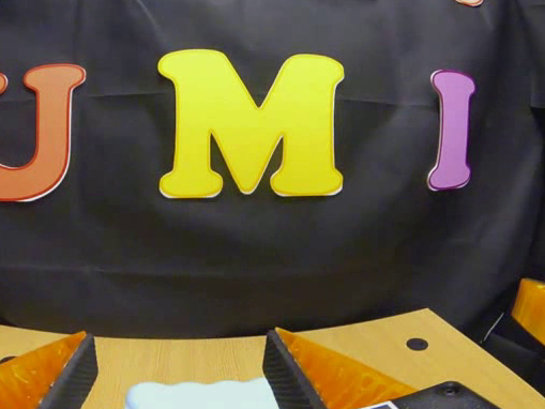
For the log: distance between the point at (297, 213) and the black cloth wall @ (190, 263)? A rough figure will do. Spell it out.
eight inches

What is the distance between the camera and the black cloth wall @ (190, 263)? A rough figure will do. Spell it out.
twenty-three inches

Compare the depth of the point at (36, 247) and the point at (171, 339). Which is farther?
the point at (171, 339)

From this vantage point, how far off is the point at (63, 199)? A rough figure will do. Spell it out.
twenty inches

Please report the distance between the lens and the point at (297, 213). A rough figure will do. Spell it out.
twenty-four inches

Range to the point at (41, 10)? A rough figure will do. Spell it out.
seventeen inches

depth from camera for the point at (5, 35)
A rough figure will do. Spell it out.
seventeen inches

